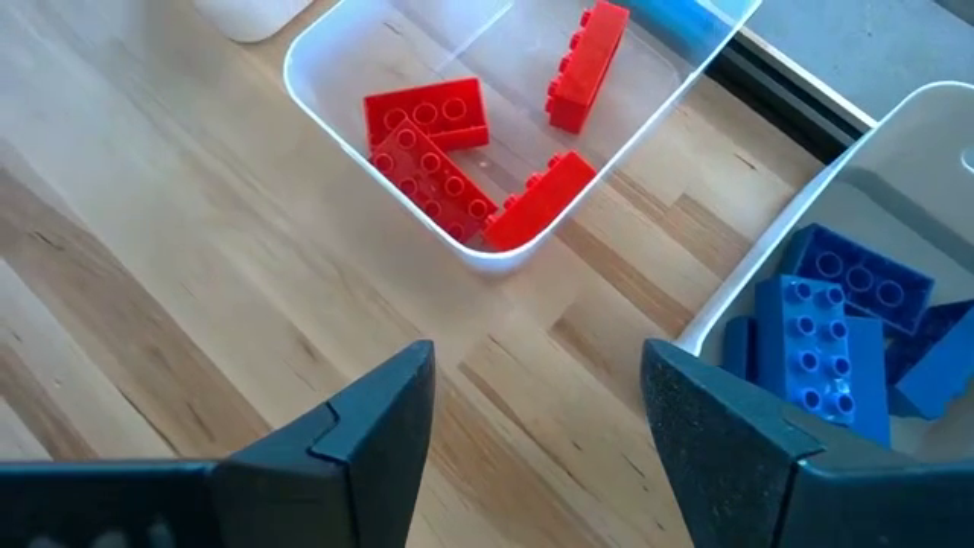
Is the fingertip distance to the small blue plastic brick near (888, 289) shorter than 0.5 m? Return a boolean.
True

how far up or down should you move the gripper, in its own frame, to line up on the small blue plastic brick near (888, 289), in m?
0.038 m down

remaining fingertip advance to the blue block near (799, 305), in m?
Approx. 0.111 m

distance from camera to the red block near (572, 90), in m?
Approx. 0.262 m

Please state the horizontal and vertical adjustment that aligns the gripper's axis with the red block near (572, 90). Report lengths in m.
0.030 m right, 0.056 m up

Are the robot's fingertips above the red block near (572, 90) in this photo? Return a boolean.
False

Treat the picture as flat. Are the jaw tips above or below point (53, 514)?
Above

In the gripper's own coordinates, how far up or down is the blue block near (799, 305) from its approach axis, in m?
0.036 m down

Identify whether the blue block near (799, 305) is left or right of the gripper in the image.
Right

